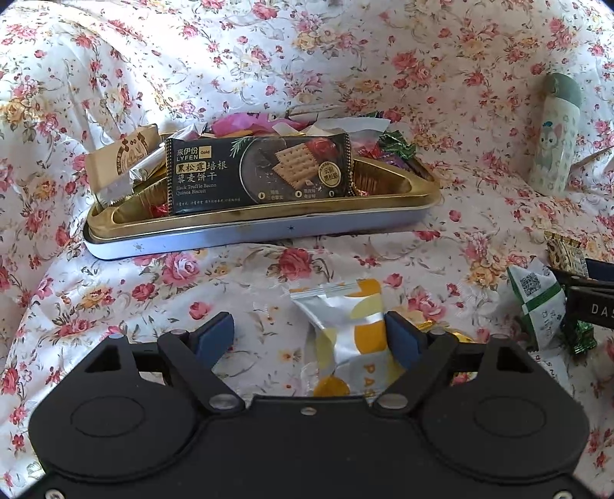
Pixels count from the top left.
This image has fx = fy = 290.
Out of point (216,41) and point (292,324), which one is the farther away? Point (216,41)
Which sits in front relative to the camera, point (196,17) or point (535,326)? Point (535,326)
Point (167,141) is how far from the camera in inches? 7.0 inches
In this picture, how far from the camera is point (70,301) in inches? 5.9 inches
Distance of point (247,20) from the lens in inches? 9.0 inches
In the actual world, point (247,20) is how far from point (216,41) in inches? 2.0 inches
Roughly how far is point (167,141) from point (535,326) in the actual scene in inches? 10.8 inches
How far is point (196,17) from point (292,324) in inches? 12.8 inches
